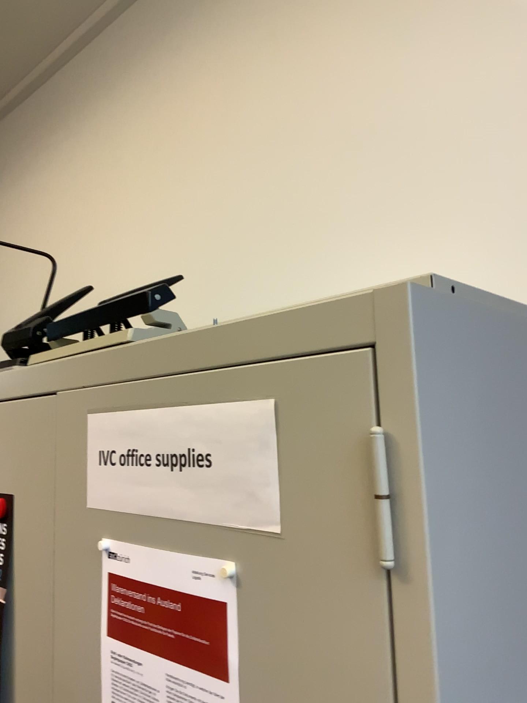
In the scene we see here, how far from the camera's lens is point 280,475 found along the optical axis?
1.53 feet

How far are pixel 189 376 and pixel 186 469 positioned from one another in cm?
9

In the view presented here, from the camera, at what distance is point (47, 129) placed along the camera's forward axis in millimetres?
2068

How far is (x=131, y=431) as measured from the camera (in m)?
0.61

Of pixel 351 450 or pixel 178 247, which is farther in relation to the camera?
pixel 178 247

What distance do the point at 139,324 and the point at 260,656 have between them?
486 mm

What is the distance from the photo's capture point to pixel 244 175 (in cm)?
132

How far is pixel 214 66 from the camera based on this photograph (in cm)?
143

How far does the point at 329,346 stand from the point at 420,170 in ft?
2.20

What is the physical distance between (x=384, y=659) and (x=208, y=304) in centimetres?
103

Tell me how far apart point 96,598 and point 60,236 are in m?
1.51

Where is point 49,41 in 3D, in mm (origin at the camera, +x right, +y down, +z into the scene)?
(-688, -977, 1889)

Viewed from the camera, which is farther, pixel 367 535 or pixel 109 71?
pixel 109 71

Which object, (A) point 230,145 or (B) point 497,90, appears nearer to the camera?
(B) point 497,90

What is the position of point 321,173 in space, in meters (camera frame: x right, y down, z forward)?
(0.12, -0.34, 1.15)

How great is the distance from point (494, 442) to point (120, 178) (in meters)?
1.46

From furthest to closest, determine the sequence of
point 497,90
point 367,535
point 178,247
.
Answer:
1. point 178,247
2. point 497,90
3. point 367,535

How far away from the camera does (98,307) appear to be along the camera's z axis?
854mm

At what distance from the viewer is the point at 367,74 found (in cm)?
110

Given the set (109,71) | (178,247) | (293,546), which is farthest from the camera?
(109,71)

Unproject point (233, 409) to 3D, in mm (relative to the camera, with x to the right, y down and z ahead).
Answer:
(-25, 56, 505)

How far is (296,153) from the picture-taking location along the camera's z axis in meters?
1.21

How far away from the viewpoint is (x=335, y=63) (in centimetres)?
115
